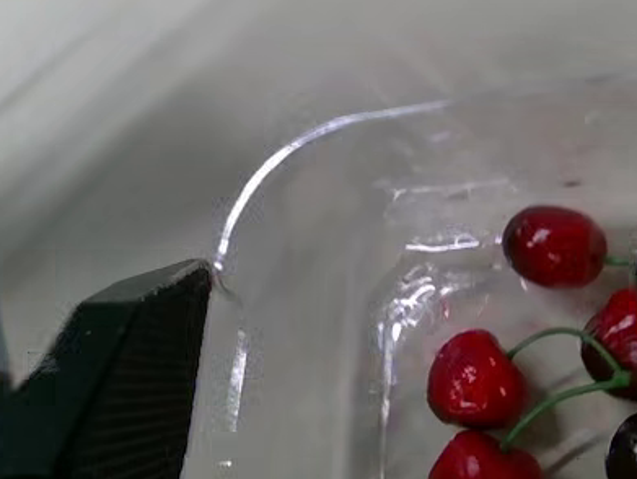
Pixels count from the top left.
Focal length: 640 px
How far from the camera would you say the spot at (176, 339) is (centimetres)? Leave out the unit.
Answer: 8.6
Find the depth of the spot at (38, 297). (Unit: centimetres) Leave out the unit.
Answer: 34.4
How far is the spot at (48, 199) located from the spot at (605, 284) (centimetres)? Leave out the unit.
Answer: 30.1
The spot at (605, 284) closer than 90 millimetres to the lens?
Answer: No.
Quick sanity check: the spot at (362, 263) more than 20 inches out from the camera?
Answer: No.
